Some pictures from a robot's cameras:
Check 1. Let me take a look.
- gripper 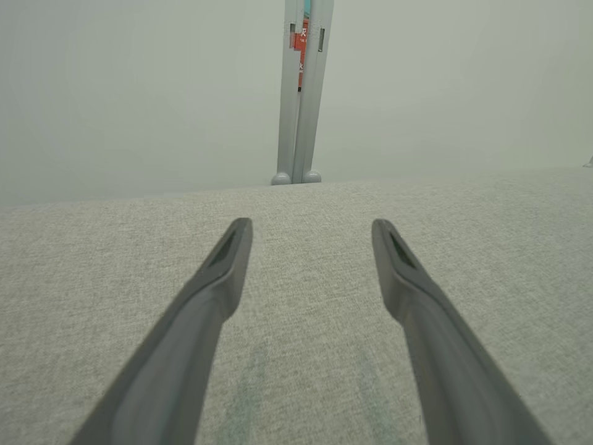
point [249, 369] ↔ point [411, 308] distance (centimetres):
8.6
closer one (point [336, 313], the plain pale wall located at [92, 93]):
point [336, 313]
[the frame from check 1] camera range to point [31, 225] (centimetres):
21.1
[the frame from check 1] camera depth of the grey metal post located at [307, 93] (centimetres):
54.0
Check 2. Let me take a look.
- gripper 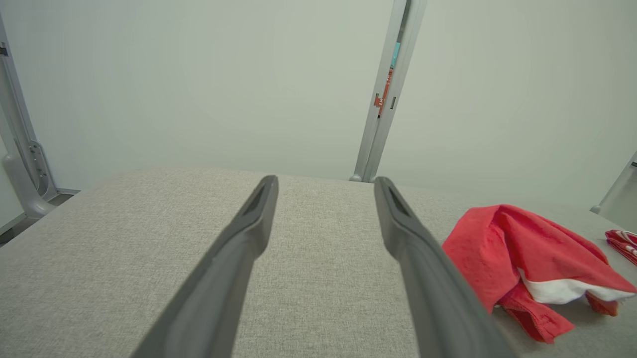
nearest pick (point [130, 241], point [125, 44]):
point [130, 241]
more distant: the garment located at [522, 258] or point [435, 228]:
point [435, 228]
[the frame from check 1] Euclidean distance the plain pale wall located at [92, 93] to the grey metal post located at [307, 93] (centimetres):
34.3
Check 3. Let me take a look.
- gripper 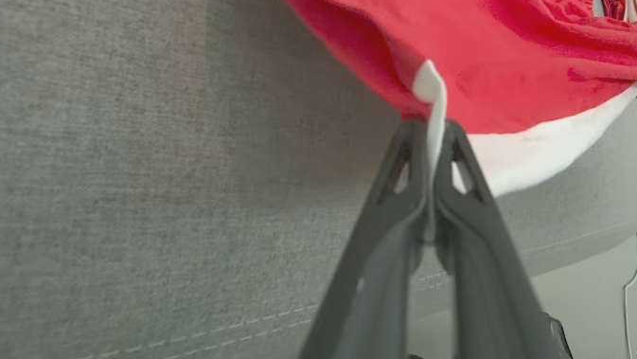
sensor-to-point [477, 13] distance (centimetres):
22.6
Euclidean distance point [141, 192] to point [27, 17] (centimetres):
5.5
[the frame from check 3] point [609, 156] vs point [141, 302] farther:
point [609, 156]
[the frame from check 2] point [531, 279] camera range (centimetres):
21.0
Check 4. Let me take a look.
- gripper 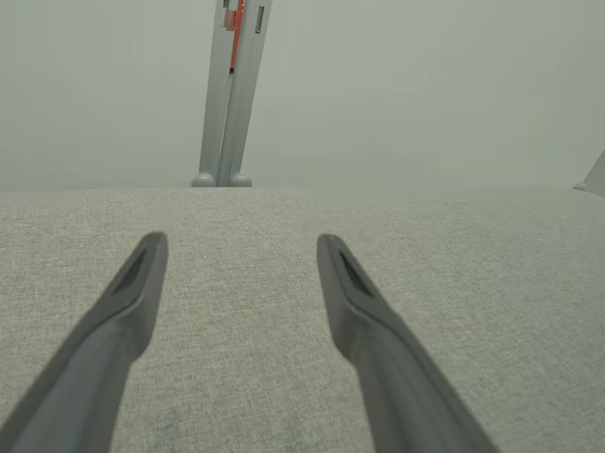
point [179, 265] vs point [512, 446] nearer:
point [512, 446]
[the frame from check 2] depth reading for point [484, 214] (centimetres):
24.1
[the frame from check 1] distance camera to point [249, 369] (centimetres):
13.2
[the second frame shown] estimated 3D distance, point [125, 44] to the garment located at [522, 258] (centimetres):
87.0
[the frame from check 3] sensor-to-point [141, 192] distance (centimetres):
14.9
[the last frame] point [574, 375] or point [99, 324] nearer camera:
point [99, 324]
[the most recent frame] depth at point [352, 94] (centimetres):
66.6
